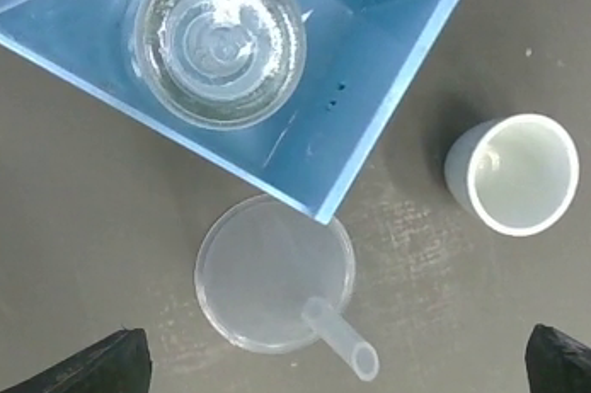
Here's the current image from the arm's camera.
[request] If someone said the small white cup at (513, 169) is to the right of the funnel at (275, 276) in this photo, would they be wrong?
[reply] No.
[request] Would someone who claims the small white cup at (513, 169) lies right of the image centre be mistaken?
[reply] No.
